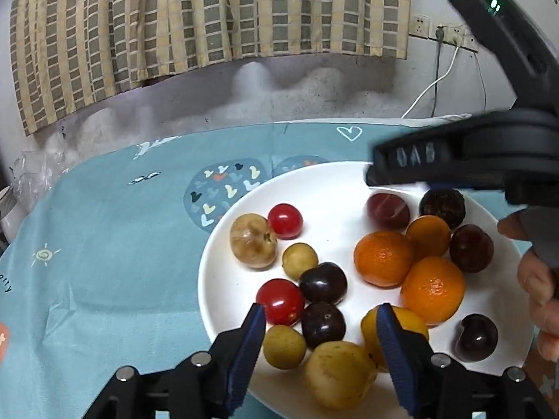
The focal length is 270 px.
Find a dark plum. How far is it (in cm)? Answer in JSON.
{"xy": [323, 324], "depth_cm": 14.9}
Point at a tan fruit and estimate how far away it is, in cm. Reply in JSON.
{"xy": [253, 240], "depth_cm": 18.7}
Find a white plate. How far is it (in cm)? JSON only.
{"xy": [328, 190], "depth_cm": 26.4}
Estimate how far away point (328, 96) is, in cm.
83.9
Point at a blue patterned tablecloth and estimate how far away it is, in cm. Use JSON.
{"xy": [101, 247], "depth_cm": 21.8}
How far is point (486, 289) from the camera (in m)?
0.187
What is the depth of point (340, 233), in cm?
23.8
